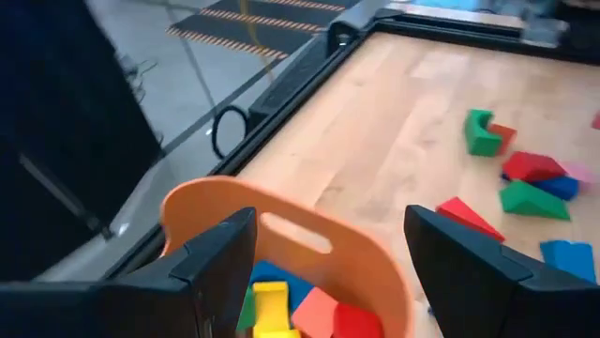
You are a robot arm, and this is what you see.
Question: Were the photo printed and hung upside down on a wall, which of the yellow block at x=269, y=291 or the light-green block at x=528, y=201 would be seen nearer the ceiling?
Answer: the yellow block

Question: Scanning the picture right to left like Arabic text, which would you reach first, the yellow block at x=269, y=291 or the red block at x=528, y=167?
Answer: the red block

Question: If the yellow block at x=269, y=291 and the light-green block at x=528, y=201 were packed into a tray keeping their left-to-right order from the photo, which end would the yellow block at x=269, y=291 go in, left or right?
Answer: left

